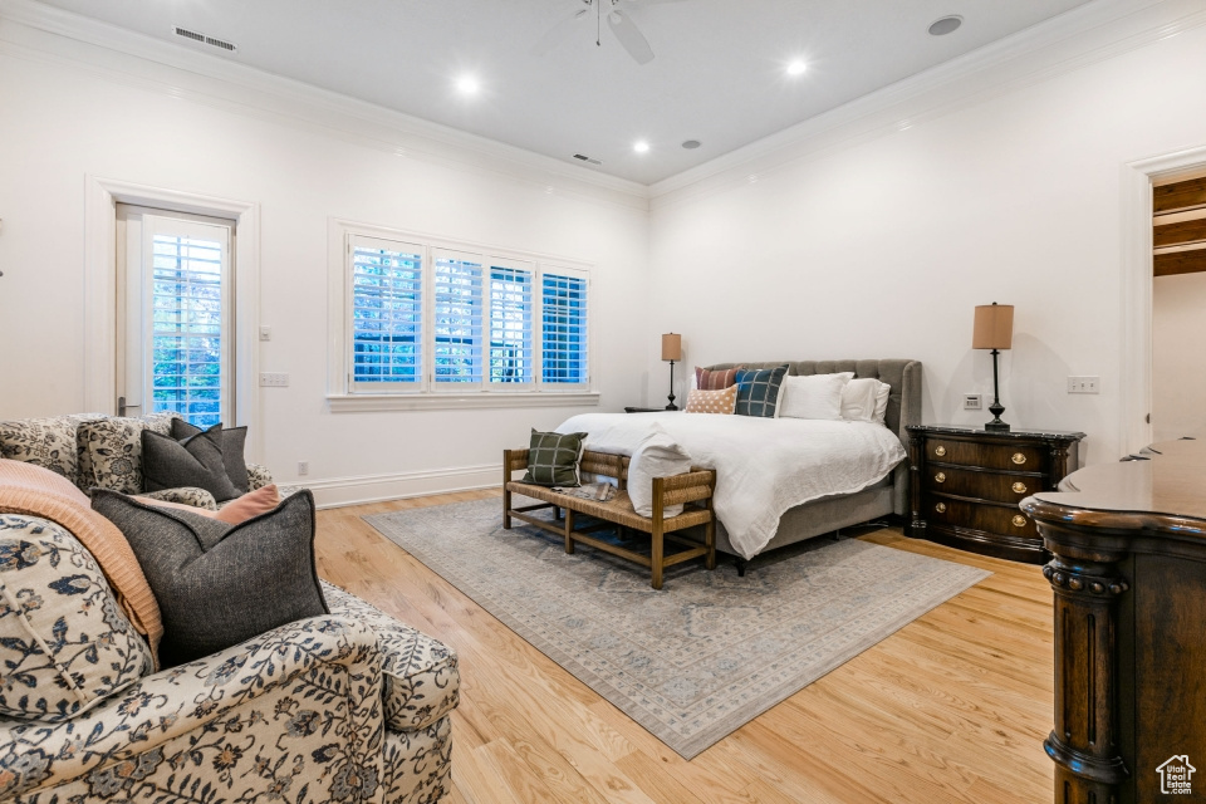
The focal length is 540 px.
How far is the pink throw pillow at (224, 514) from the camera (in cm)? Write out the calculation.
Edges: (138, 500), (278, 488)
Real size ≈ 31.5 cm
Size in the image = √((278 - 138)² + (500 - 488)²) = 141 px
Depth = focal length · real size / size in the image = 540 · 31.5 / 141 = 120.6 cm
